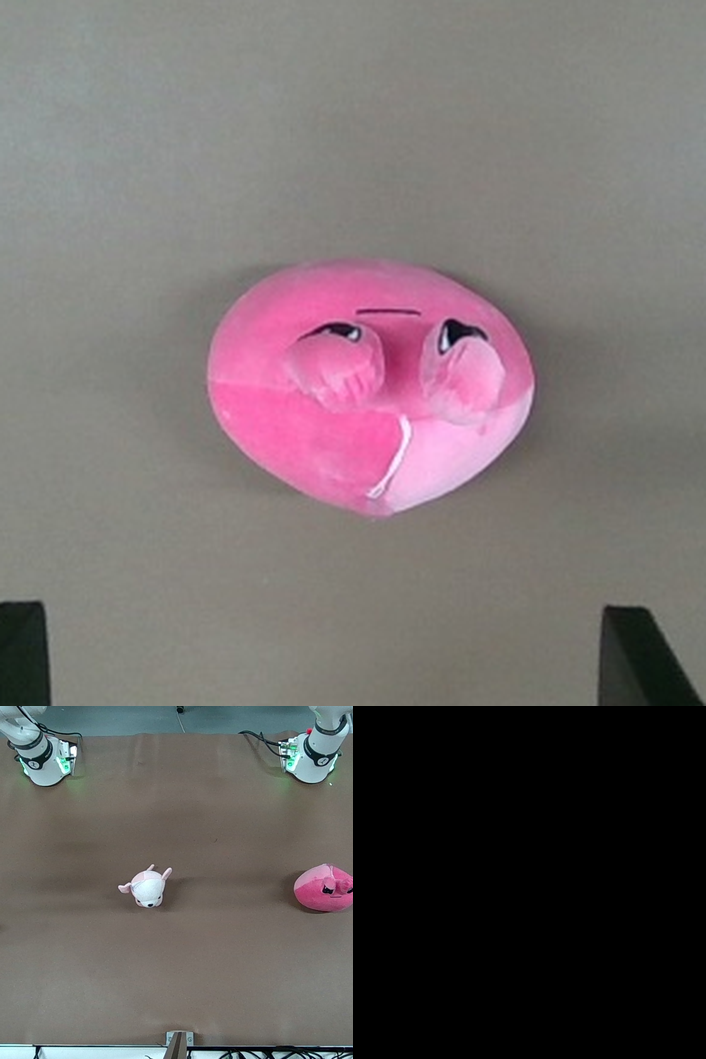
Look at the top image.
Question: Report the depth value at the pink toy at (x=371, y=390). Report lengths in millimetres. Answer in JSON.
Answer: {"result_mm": 478}

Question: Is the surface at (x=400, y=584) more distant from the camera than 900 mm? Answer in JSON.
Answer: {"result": false}

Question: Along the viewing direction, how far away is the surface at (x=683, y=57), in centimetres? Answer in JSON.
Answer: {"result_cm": 60.4}

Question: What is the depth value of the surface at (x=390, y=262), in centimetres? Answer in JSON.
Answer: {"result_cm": 61.8}

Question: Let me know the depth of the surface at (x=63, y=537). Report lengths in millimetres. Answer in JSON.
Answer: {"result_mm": 641}

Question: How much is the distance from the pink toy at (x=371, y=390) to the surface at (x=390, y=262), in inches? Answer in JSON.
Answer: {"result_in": 6.4}

